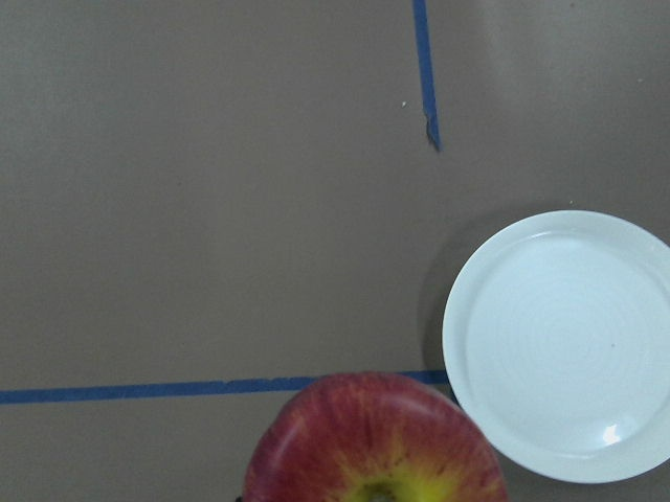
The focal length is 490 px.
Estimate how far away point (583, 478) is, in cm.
32.6
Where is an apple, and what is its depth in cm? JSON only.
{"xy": [371, 436], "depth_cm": 14.4}
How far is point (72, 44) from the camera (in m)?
0.393
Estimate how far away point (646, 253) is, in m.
0.343
